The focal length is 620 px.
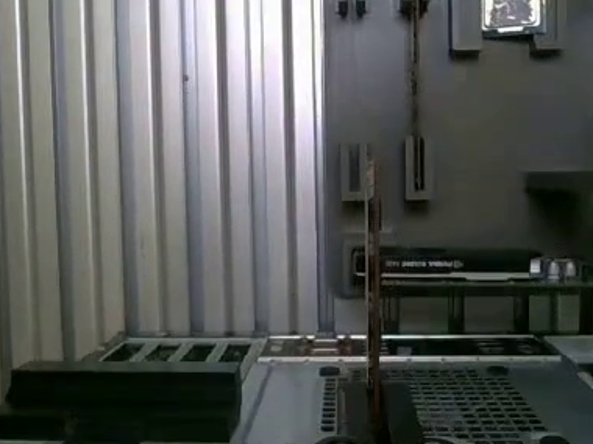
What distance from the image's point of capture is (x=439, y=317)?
367mm

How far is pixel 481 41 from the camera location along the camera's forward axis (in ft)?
1.107

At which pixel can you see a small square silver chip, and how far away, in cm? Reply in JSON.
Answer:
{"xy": [512, 2], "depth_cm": 33.6}

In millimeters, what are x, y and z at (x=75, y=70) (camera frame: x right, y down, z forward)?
(-131, -90, 371)

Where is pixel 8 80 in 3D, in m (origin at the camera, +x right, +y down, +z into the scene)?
(-0.171, -0.085, 0.374)

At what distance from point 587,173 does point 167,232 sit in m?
0.234

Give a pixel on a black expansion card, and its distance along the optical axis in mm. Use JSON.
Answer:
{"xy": [454, 260], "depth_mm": 287}

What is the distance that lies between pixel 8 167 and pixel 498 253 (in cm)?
28.6

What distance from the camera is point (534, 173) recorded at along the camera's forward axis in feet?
1.096

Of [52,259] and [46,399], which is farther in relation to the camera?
[52,259]

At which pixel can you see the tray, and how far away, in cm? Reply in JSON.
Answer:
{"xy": [486, 112], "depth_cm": 34.9}

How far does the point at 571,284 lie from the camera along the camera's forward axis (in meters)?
0.280

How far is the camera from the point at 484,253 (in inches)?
11.46

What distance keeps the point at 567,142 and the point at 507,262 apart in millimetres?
106

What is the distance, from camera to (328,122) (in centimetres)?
35.6

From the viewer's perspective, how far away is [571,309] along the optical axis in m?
0.361

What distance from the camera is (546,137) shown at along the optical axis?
34.7 cm

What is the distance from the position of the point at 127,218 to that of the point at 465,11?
0.757 feet

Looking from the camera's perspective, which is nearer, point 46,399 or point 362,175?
point 46,399

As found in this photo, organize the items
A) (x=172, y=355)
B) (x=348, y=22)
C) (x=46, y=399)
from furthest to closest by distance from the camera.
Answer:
(x=348, y=22) → (x=172, y=355) → (x=46, y=399)
